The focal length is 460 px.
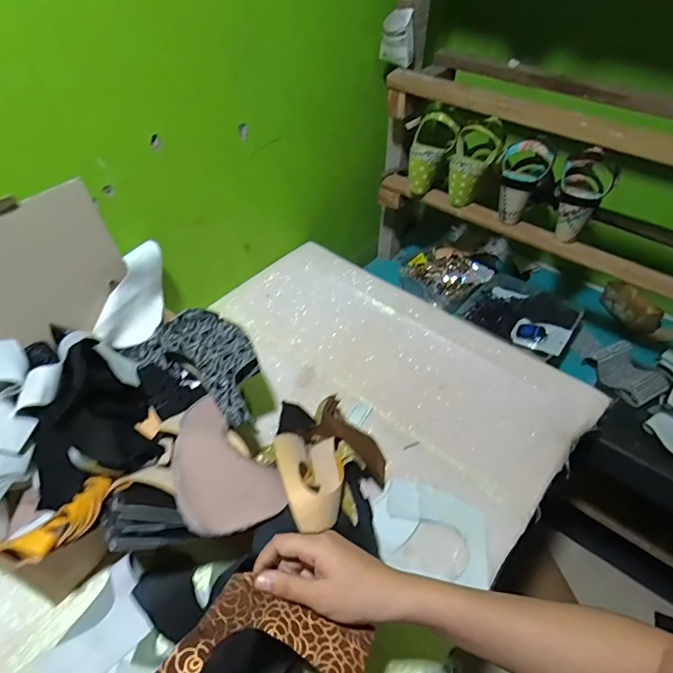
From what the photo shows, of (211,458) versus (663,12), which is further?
(663,12)

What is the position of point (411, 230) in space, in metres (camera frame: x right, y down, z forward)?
(0.219, -0.309, 1.357)

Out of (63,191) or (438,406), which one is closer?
(63,191)

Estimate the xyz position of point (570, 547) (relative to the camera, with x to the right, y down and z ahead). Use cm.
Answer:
(62.6, 56.6, 124.4)

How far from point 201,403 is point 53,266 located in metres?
0.25

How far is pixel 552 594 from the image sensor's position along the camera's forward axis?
1331 mm

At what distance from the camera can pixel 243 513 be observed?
18.49 inches

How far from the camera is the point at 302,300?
0.86 metres

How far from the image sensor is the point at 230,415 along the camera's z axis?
0.54 m

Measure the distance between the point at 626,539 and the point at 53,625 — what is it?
112.8 cm

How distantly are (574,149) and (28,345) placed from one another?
83.3cm

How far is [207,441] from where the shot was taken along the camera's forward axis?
501 mm

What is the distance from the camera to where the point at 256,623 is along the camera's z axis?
353mm

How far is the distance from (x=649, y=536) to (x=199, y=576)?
976 mm

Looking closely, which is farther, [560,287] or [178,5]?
[560,287]

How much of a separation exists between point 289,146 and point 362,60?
0.20 m

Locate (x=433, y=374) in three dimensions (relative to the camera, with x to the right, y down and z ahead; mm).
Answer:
(148, 58, 705)

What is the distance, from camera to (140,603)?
500 mm

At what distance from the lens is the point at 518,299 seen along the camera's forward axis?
3.183 feet

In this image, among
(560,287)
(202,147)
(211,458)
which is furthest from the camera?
(560,287)

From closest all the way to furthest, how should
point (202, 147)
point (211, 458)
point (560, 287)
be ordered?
point (211, 458)
point (202, 147)
point (560, 287)

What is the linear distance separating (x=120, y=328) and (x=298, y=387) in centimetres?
27.1

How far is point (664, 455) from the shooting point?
2.485ft
